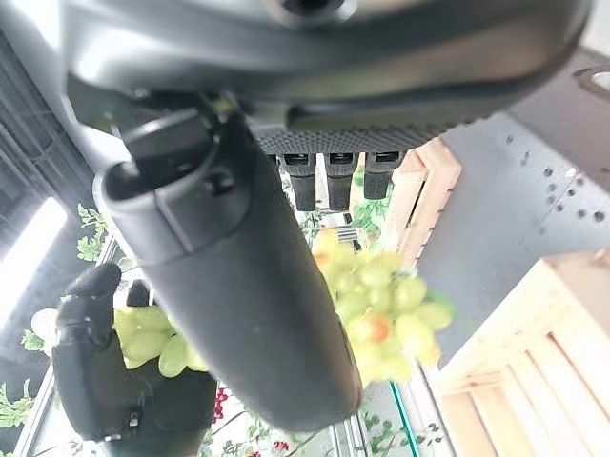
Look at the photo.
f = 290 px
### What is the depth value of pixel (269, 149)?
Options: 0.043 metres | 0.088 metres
0.088 metres

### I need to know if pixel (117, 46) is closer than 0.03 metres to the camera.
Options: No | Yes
No

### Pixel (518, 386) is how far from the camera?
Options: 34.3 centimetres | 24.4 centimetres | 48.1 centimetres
48.1 centimetres

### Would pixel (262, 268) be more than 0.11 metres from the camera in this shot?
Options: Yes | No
No

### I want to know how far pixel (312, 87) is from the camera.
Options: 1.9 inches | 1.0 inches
1.9 inches

